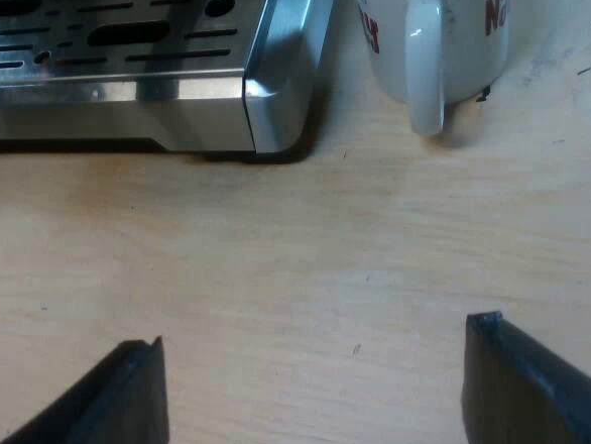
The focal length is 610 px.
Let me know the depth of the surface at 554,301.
The camera is 11.1 inches from the surface at 554,301.
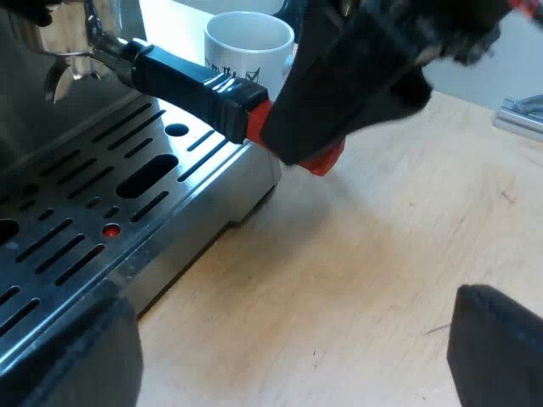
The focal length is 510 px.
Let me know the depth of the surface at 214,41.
The camera is 17.5 inches from the surface at 214,41.
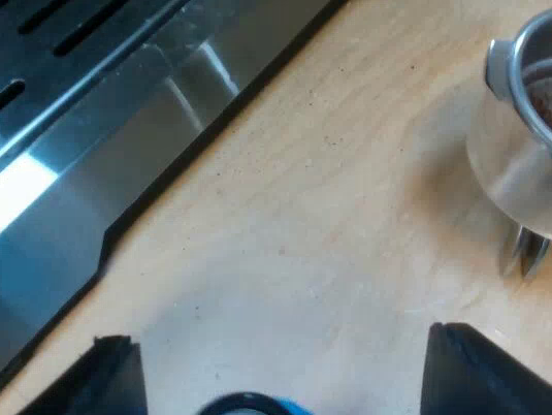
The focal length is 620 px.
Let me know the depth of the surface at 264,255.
The camera is 8.4 inches from the surface at 264,255.
